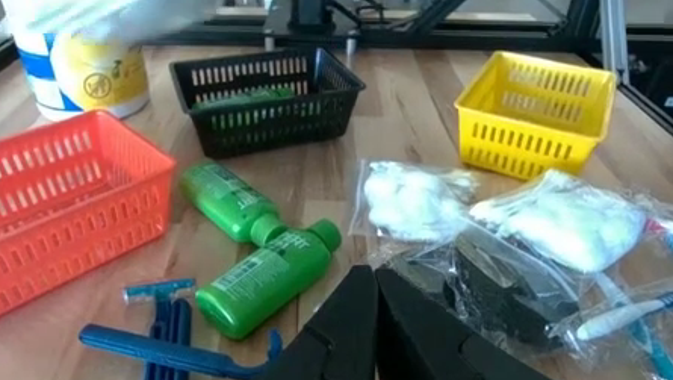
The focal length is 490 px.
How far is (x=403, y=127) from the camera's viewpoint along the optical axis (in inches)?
19.42

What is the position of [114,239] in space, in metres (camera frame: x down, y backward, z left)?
(0.032, -0.313, 0.144)

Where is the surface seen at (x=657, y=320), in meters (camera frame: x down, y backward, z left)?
(0.075, -0.277, -0.184)

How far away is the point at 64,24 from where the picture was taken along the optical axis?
19.9 centimetres

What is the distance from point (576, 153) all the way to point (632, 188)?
8.2cm

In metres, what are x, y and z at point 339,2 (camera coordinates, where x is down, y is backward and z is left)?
(-0.261, -0.694, -0.004)

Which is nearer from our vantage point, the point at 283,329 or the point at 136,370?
the point at 136,370

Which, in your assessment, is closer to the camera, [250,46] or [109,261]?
[109,261]

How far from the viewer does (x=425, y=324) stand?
77 mm

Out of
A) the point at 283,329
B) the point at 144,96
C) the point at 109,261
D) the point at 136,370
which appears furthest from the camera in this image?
the point at 144,96

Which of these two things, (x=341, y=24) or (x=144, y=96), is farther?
(x=341, y=24)

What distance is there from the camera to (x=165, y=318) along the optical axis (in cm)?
27.4

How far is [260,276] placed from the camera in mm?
280

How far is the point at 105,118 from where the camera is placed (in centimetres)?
36.7

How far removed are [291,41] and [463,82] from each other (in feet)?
0.765

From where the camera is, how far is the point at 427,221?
1.123ft

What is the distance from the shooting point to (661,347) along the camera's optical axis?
26.4cm

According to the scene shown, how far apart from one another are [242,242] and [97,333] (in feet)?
0.359

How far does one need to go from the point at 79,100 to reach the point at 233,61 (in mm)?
149

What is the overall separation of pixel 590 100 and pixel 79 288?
47.0 centimetres

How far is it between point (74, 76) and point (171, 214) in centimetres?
18.5

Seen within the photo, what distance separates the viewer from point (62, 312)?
0.931 ft

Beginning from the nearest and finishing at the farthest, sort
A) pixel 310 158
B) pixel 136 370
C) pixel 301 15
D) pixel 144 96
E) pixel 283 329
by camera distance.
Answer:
pixel 136 370 → pixel 283 329 → pixel 310 158 → pixel 144 96 → pixel 301 15
